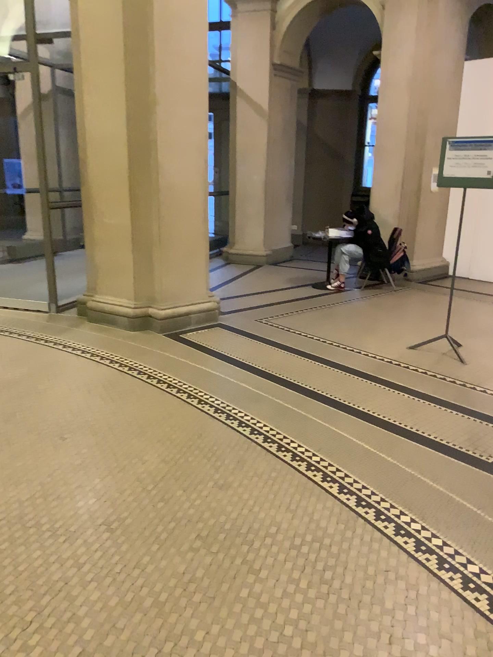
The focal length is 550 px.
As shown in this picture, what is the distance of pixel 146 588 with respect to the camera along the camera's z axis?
6.66 ft

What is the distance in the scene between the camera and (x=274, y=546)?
2.28 meters

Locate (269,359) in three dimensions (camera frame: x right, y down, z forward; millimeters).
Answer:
(201, 317, 4543)

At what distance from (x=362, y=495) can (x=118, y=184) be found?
140 inches

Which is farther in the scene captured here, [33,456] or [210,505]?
[33,456]

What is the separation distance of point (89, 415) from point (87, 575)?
1.45 m

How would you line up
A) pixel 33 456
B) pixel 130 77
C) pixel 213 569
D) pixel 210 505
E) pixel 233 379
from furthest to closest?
pixel 130 77, pixel 233 379, pixel 33 456, pixel 210 505, pixel 213 569

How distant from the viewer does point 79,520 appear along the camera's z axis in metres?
2.41

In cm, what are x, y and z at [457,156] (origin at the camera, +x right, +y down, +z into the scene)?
(173, -135, 445)

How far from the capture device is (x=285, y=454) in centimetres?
302

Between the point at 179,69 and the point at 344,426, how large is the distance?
345 centimetres

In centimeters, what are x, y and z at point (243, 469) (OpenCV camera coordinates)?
(-1, 78, 286)

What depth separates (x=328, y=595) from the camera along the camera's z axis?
6.61 ft

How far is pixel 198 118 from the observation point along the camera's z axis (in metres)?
4.98

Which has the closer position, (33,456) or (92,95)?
(33,456)

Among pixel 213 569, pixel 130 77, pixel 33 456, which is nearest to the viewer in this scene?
pixel 213 569

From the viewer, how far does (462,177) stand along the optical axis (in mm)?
4465

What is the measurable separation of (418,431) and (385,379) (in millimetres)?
839

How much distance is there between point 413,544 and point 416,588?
0.84 ft

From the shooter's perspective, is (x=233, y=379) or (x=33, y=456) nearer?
(x=33, y=456)

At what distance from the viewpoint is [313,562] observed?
219cm

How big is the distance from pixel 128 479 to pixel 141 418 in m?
0.72

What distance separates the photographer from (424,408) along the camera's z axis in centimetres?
363
